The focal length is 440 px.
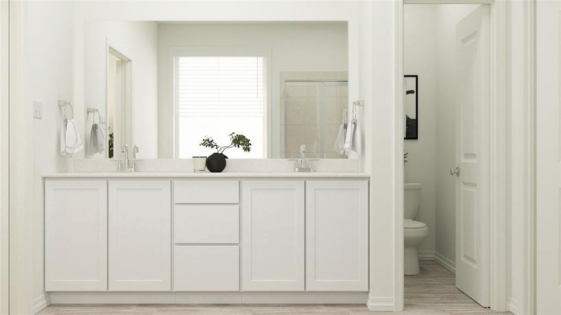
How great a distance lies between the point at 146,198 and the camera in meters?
2.80

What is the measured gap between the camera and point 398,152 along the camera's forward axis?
2.70 metres

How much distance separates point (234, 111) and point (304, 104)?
52 centimetres

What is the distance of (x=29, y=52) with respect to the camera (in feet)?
8.58

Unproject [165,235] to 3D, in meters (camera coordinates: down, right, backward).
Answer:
(0.50, -0.73, -2.79)

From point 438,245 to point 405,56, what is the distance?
1.77m

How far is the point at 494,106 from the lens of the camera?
8.83ft

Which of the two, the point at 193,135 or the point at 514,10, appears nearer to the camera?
the point at 514,10

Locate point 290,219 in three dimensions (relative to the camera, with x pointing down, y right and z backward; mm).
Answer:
(397, 64, -2793)

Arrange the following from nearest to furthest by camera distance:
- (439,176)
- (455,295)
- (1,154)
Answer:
(1,154)
(455,295)
(439,176)

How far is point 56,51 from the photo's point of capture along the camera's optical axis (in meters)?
2.96

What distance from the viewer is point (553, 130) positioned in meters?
2.31

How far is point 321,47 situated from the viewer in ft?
10.6

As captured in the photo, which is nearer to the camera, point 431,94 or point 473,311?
point 473,311

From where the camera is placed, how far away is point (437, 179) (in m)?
4.01

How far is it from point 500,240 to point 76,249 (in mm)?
2648

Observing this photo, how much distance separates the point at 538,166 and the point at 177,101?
241cm

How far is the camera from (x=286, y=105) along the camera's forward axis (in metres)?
3.26

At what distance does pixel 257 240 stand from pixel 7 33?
1926mm

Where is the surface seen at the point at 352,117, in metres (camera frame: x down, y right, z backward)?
(-0.29, 0.52, -3.16)

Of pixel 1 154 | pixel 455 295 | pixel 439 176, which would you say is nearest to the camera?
pixel 1 154

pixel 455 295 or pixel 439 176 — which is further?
pixel 439 176

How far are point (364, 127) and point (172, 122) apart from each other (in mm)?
1407
